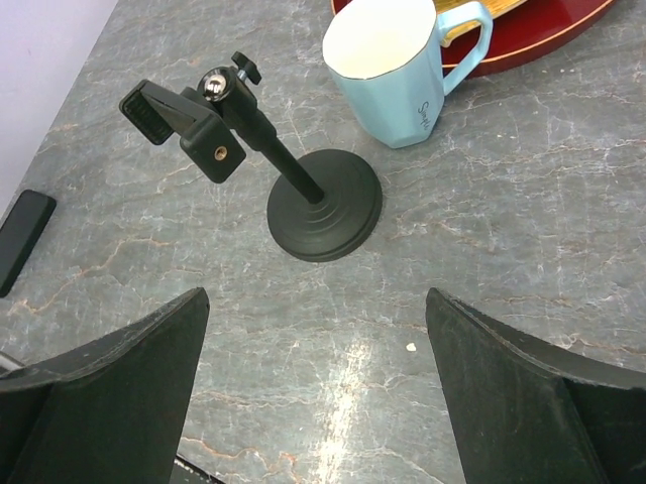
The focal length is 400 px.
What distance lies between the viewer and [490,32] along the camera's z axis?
0.279m

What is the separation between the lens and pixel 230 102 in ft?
0.738

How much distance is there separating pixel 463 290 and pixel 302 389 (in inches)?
6.01

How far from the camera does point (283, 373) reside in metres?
0.336

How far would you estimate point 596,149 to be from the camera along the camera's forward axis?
0.302 metres

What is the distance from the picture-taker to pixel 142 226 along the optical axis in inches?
18.32

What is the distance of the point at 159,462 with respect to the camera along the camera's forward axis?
0.344 ft

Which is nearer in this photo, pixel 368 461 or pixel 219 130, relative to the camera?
pixel 219 130

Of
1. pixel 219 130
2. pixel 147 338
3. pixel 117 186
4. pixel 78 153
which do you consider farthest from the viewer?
pixel 78 153

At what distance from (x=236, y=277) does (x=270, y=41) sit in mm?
305

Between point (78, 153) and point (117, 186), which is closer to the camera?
point (117, 186)

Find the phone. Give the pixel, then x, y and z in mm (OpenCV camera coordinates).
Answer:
[22,241], at (-405, -2, 530)

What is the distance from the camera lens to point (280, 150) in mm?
276

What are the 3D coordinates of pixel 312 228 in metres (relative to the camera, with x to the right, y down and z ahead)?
(-0.008, -0.013, 0.355)

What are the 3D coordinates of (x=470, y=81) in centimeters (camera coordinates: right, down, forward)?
(13.9, -15.1, 36.5)

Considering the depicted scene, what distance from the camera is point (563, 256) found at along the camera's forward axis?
28.5cm

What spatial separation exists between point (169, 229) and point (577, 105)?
0.415 meters

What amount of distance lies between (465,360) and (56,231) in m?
0.580
